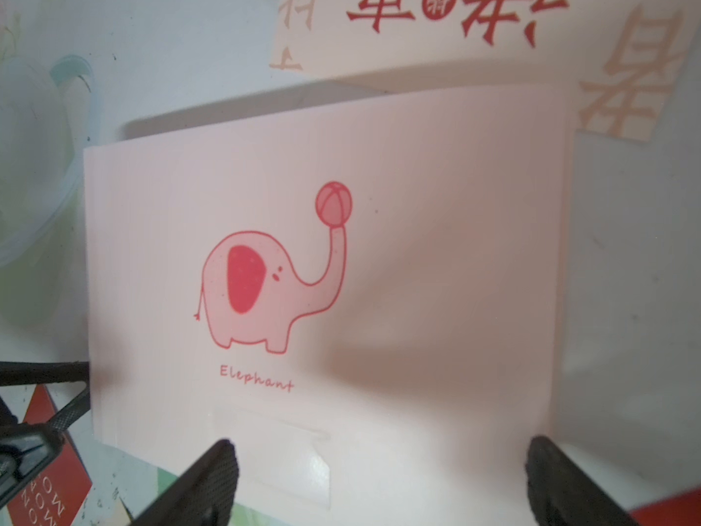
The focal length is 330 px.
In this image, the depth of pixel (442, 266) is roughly 4 in.
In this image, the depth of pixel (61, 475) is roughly 11 in.
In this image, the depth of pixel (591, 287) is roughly 4 in.
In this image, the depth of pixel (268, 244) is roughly 5 in.
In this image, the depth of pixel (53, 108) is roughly 10 in.
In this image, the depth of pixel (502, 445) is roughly 4 in.
